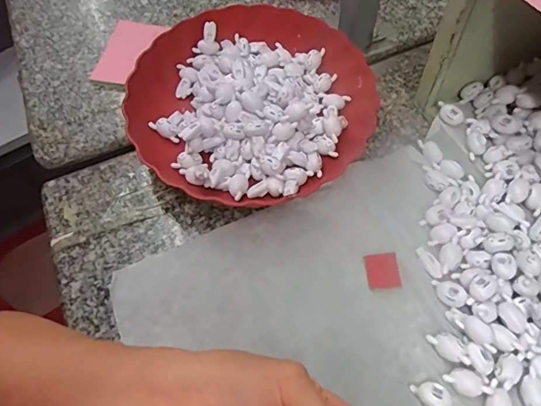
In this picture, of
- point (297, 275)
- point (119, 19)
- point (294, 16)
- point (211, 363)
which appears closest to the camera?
point (211, 363)

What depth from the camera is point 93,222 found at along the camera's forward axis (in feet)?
1.463

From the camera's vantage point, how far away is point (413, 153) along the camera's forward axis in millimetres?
458

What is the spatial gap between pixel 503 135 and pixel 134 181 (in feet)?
1.190

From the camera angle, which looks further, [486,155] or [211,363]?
[486,155]

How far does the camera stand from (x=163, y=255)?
42.8 cm

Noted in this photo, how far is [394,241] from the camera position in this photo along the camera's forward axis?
0.420 m

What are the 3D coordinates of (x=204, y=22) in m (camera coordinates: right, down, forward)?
(-0.074, -0.202, 0.496)

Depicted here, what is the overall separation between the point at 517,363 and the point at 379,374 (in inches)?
4.07

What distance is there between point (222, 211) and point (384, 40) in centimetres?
29.5

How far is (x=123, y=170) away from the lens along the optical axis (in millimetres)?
474

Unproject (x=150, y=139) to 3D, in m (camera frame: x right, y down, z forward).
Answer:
(-0.118, -0.064, 0.452)

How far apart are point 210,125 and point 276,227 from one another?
0.385ft

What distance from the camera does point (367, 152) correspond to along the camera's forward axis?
0.479 metres

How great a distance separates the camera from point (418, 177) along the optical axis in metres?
0.447

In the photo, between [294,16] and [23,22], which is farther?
[23,22]

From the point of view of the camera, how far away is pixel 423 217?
1.416 feet

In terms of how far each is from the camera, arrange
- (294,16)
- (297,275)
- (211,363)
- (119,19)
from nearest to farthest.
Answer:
(211,363)
(297,275)
(294,16)
(119,19)

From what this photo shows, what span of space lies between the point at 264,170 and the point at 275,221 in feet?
0.163

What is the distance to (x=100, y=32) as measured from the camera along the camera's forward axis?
56.7 cm

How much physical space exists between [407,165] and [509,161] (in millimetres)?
92

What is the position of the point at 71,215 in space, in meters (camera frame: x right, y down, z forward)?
(-0.191, 0.011, 0.449)

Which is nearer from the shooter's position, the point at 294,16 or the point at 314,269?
the point at 314,269
